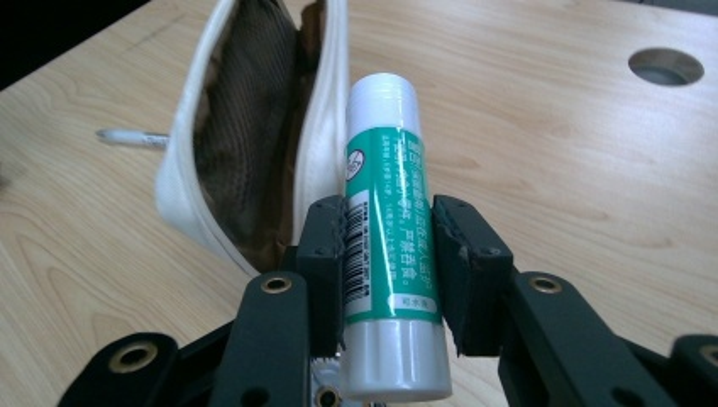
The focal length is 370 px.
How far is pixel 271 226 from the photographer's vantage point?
7.08 inches

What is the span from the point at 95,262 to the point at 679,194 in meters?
0.38

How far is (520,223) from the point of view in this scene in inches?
8.93

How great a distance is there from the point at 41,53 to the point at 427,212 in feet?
2.09

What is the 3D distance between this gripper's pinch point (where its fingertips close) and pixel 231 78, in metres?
0.14

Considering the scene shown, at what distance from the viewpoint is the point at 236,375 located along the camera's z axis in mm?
49

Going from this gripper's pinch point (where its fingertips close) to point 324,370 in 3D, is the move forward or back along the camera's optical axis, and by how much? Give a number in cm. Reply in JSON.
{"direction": "forward", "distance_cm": 6.7}

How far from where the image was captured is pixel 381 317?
0.265 feet

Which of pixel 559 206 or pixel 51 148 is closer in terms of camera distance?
pixel 559 206

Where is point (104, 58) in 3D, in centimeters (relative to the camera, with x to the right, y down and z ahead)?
(-28.0, -15.9, 40.3)

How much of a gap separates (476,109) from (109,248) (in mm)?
288

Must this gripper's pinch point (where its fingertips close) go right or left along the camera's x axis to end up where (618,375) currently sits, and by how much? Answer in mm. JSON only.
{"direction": "right", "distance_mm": 27}

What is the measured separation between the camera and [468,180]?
0.25 metres

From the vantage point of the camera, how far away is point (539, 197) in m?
0.23

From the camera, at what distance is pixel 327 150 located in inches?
4.81

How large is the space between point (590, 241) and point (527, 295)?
18.2 cm

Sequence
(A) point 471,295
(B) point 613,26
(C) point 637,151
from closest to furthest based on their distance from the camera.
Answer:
(A) point 471,295
(C) point 637,151
(B) point 613,26

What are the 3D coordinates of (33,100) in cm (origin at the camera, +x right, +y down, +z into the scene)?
(-33.1, -10.4, 37.2)

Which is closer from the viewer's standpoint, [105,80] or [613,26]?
[613,26]

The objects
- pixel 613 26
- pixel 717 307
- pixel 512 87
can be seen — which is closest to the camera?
pixel 717 307

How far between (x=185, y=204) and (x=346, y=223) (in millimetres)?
85

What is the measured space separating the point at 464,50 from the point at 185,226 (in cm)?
28.6

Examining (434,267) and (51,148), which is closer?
(434,267)

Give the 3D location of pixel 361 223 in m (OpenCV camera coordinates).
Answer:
(0.001, 0.005, 0.093)

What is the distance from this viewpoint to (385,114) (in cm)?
11.5

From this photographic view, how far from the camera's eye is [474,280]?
72 mm

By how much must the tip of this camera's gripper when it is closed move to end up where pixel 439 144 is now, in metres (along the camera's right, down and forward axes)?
(0.051, -0.049, 0.159)
